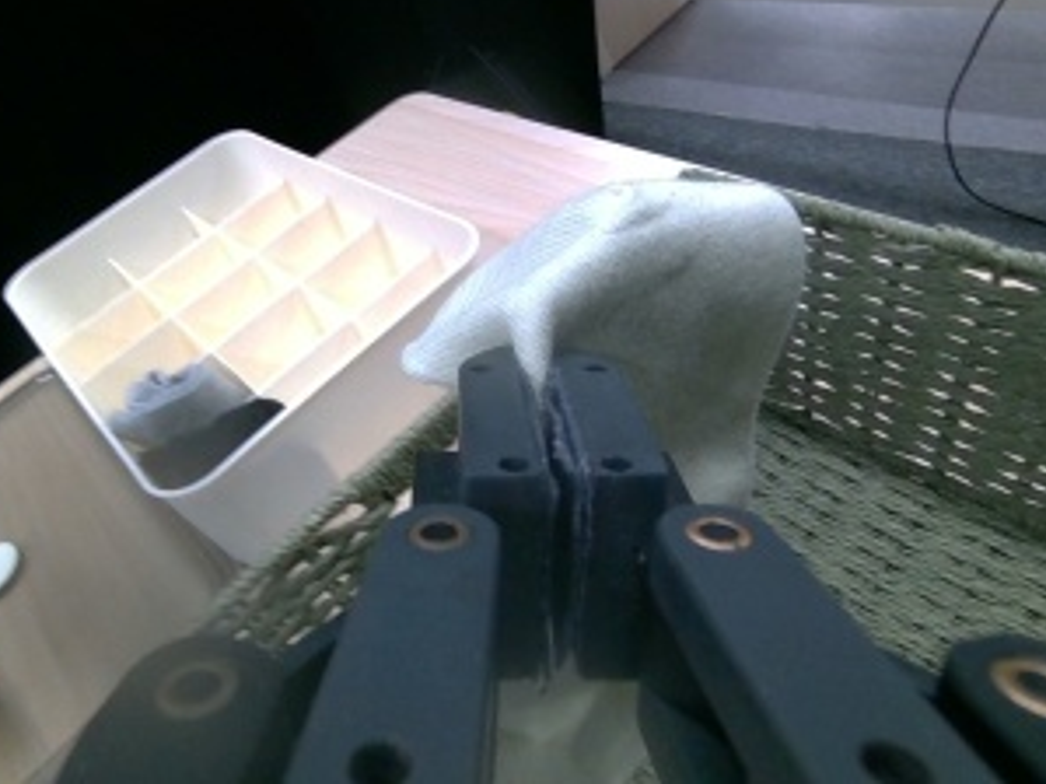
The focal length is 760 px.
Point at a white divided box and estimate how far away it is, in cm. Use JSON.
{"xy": [267, 267], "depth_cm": 47.7}
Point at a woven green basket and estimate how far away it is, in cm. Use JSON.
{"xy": [981, 491], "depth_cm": 28.3}
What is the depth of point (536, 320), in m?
0.109
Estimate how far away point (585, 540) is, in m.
0.078
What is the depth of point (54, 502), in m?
0.453
